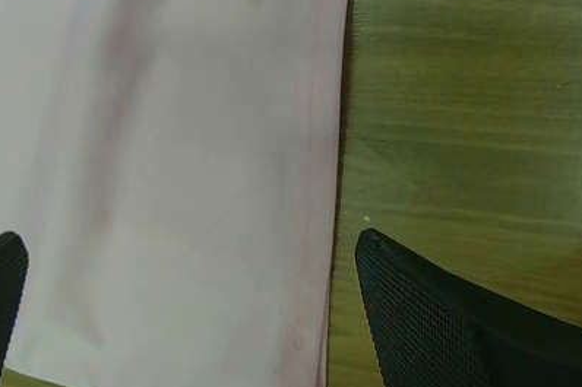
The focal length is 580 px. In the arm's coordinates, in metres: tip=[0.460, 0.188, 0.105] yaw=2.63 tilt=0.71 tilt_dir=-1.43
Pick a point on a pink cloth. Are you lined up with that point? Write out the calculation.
Pink cloth: pixel (51, 28)
Where the gripper would land, going straight down: (297, 152)
Offset right in the image ≈ -0.115 m
Offset up in the image ≈ 0.044 m
Image right, in the arm's axes = (cos(yaw), sin(yaw)) = (cos(2.63), sin(2.63)) = (-0.872, 0.490)
Image up, in the arm's axes = (-sin(yaw), cos(yaw)) = (-0.490, -0.872)
Move = offset right × image right + offset up × image up = -0.115 × (-0.872, 0.490) + 0.044 × (-0.490, -0.872) = (0.079, -0.095) m
Goal = tip + move = (0.460, 0.188) + (0.079, -0.095) = (0.539, 0.093) m
Length of the move = √(0.079² + (-0.095)²) = 0.124 m
Lined up (within 0.02 m)? 0.124 ≥ 0.02, so no
